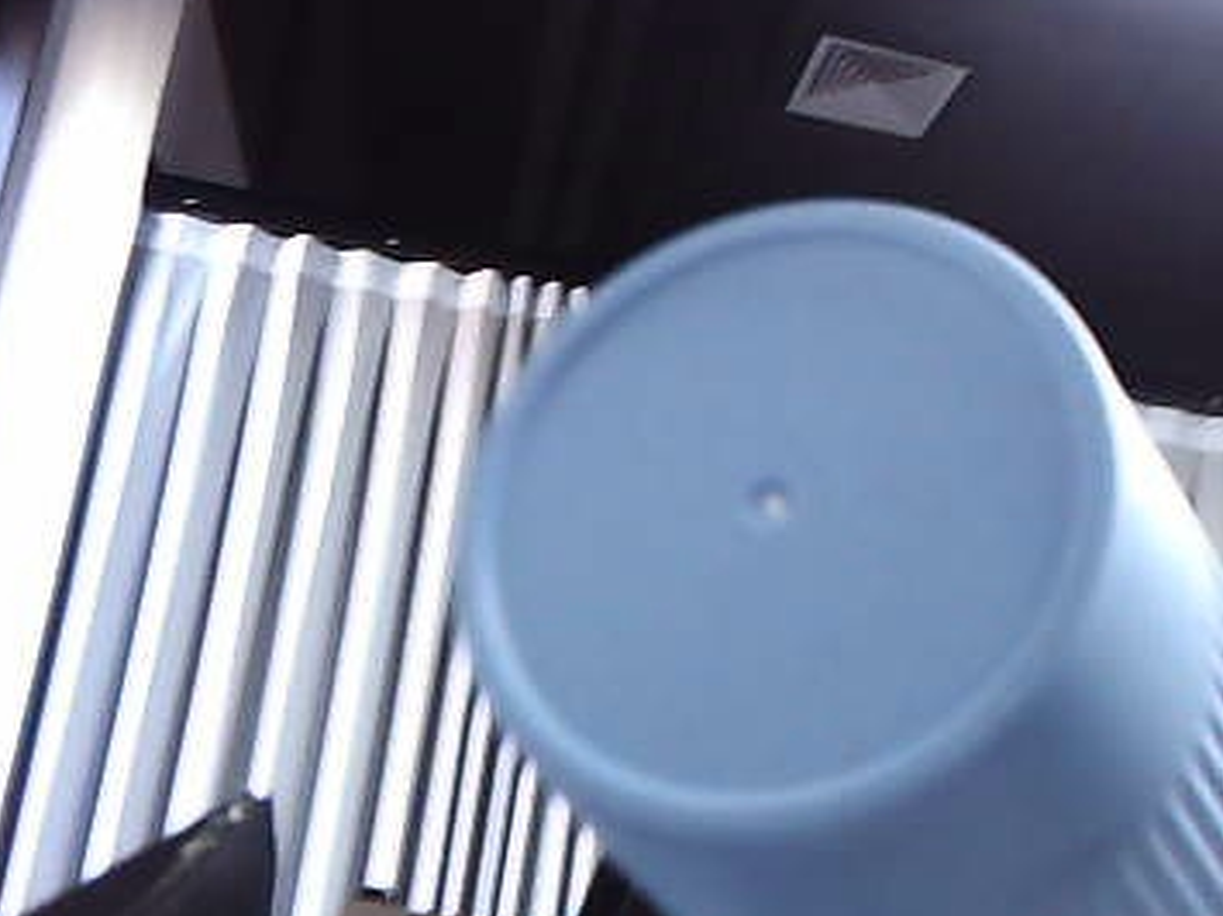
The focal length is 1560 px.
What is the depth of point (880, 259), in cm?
16.2
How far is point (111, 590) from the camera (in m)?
2.901
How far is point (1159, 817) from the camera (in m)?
0.153
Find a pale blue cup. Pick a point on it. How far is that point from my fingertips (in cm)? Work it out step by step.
Where the fingertips would meet: pixel (755, 837), depth ≈ 13.3 cm
Pale blue cup: pixel (856, 614), depth ≈ 14.9 cm
Forward = object depth - fingertip depth = 14.9 - 13.3 = 1.6 cm
Right of the fingertips ≈ 1.0 cm
Down from the fingertips ≈ -1.8 cm
Total distance = sqrt(forward^2 + right^2 + down^2) = sqrt(1.6^2 + 1.0^2 + (-1.8)^2) = 2.6 cm
